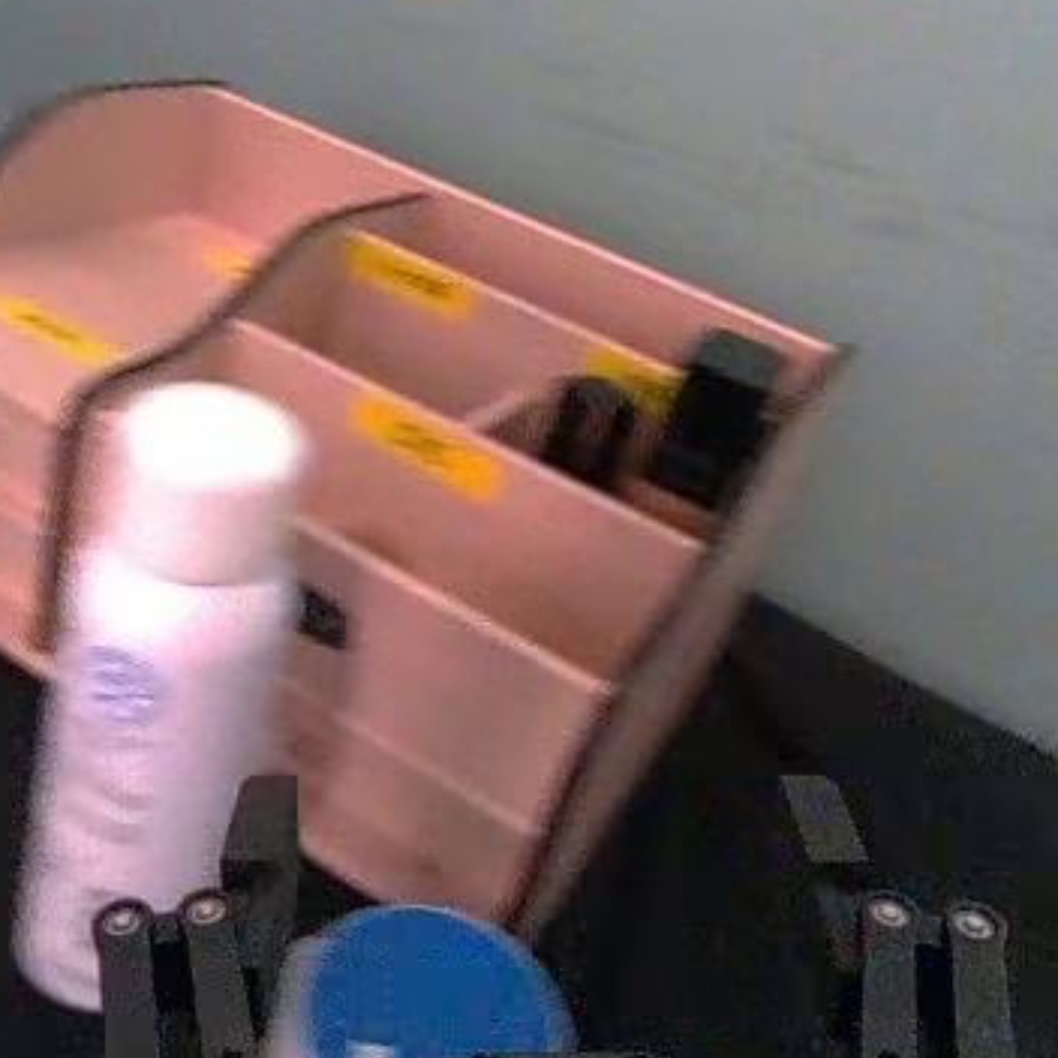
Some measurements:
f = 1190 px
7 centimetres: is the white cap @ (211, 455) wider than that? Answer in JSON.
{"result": false}
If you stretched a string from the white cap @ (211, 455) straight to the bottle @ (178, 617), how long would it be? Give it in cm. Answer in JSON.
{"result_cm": 3.2}
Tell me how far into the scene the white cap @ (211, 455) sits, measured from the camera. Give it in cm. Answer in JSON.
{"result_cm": 21.5}
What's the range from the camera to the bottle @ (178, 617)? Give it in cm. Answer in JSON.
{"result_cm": 22.0}
